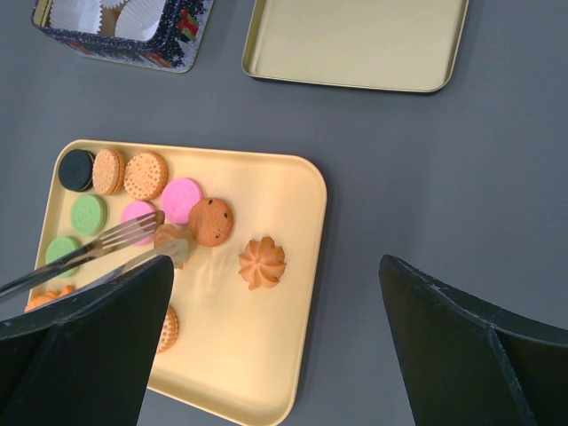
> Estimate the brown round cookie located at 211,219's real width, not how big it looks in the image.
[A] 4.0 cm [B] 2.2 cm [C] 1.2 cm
[A]
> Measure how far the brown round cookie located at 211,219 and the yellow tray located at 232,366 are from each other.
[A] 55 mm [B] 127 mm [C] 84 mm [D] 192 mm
[B]
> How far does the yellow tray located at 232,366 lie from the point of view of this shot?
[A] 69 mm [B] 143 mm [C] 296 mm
[C]
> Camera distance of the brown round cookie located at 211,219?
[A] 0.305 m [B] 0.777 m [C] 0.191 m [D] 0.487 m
[A]
